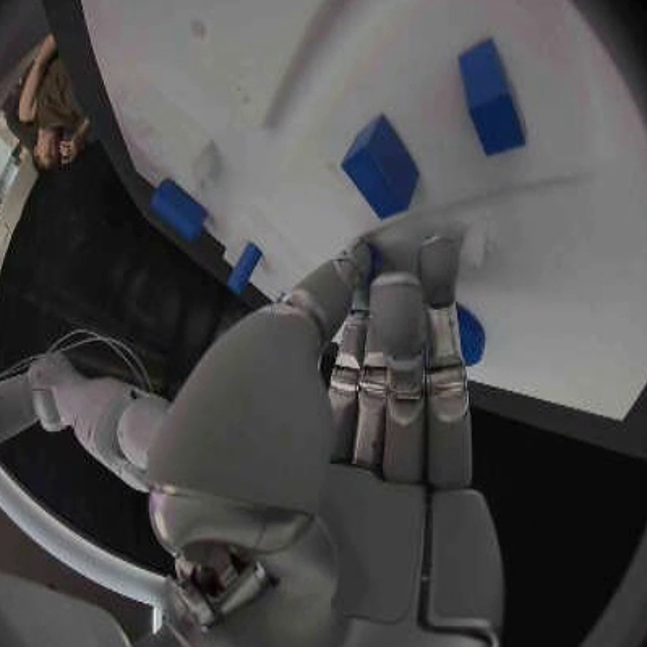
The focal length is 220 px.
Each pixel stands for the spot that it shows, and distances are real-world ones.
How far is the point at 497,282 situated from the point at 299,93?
0.105 metres

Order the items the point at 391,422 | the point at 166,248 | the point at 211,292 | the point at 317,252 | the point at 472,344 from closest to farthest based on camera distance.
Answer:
the point at 391,422
the point at 472,344
the point at 317,252
the point at 166,248
the point at 211,292

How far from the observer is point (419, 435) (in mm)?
77

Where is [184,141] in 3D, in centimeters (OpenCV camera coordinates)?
(-8.2, -8.9, 10.0)

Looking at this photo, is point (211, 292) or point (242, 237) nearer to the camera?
point (242, 237)

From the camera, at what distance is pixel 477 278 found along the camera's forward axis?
90 mm

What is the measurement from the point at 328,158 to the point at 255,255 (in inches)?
4.31

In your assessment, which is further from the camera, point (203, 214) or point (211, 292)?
point (211, 292)

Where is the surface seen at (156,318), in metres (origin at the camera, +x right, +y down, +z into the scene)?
(-0.588, -0.019, 0.640)

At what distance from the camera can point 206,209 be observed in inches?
7.85

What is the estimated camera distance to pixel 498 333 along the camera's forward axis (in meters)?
0.108

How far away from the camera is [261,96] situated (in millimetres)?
66

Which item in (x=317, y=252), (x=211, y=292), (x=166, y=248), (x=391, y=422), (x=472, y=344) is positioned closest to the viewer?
(x=391, y=422)

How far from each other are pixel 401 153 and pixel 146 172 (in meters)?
0.284

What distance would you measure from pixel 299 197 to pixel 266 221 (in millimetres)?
49

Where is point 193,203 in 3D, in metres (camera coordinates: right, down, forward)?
(-0.131, -0.100, 0.189)

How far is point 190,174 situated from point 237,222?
7.5 centimetres

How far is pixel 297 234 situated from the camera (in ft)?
0.489

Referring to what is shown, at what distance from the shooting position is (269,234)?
16.1 cm

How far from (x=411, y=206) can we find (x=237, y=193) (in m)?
0.126

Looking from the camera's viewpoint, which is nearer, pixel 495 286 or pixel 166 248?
pixel 495 286

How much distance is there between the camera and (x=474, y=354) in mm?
119

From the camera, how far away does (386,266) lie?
0.122 m
